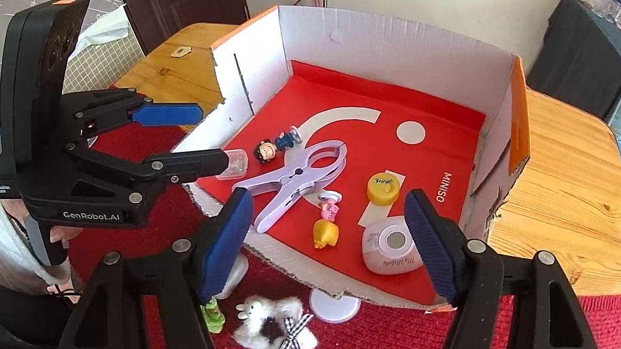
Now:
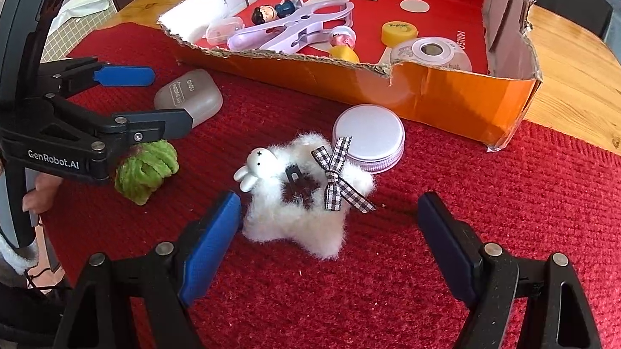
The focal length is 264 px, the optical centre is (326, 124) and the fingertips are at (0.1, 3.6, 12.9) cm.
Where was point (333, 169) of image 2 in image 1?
[292, 333]
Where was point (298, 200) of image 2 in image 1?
[266, 339]
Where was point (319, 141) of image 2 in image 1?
[294, 308]
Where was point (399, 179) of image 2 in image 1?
[351, 329]
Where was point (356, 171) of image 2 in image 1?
[307, 335]
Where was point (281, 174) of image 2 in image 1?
[263, 318]
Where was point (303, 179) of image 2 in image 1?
[275, 327]
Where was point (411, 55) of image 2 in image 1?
[376, 246]
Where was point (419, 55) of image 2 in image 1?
[383, 248]
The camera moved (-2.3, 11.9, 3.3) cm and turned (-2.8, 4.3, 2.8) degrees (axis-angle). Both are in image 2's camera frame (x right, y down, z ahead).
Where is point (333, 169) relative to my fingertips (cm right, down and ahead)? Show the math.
Match in image 1: (292, 333)
Lens distortion: too large to triangulate
Estimated depth ≈ 12.0 cm
Right of the camera = (x - centre x) * depth / focal length = (333 - 326) * 12.0 / 264 = 0.3 cm
Down from the camera = (y - centre y) * depth / focal length = (169 - 124) * 12.0 / 264 = 2.0 cm
Offset = (right, down, depth) - fingertips = (0.3, 2.0, 12.0) - (0.1, 3.6, 12.9) = (0.2, -1.6, -0.9) cm
Would the fingertips close on that exact spot? maybe
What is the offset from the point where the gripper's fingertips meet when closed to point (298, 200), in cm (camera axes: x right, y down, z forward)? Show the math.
Match in image 1: (266, 339)
Lens distortion: too large to triangulate
Estimated depth ≈ 11.9 cm
Right of the camera ≈ -1.3 cm
Down from the camera ≈ 3.6 cm
Offset = (right, down, depth) - fingertips = (-1.3, 3.6, 11.9) - (0.1, 3.6, 12.9) = (-1.4, 0.0, -1.0) cm
Would the fingertips close on that exact spot? yes
